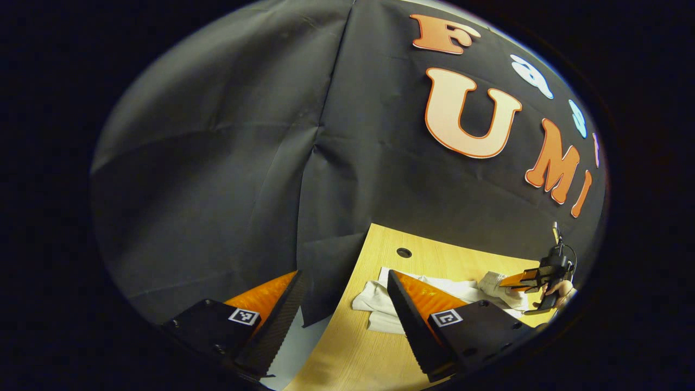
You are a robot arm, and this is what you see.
Is point (271, 290) more distant from the camera than 5.4 cm? Reply YES or NO.
YES.

is point (292, 277) nearer to camera compared to point (408, 324)
Reply YES or NO.
NO.

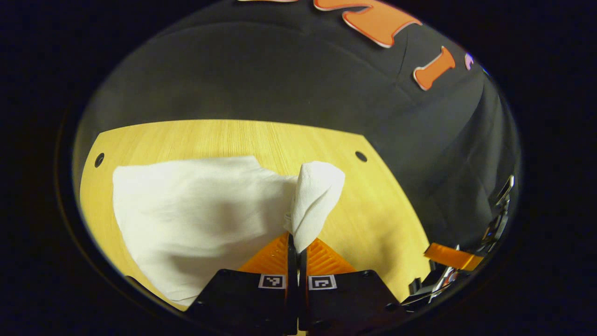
Is point (310, 195) more distant from the camera than 4 cm? Reply YES or NO.
YES.

is point (183, 230) nearer to camera compared to point (285, 257)
Reply YES or NO.
NO.

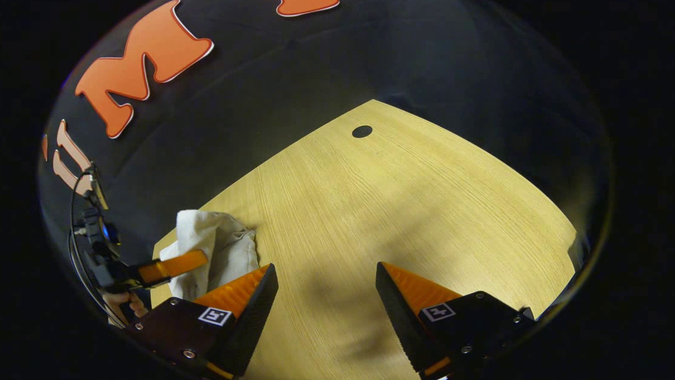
Is point (424, 212) more distant from the camera than 46 cm? Reply YES or NO.
NO.

is point (206, 60) nearer to camera compared to point (481, 226)
Reply YES or NO.
NO.

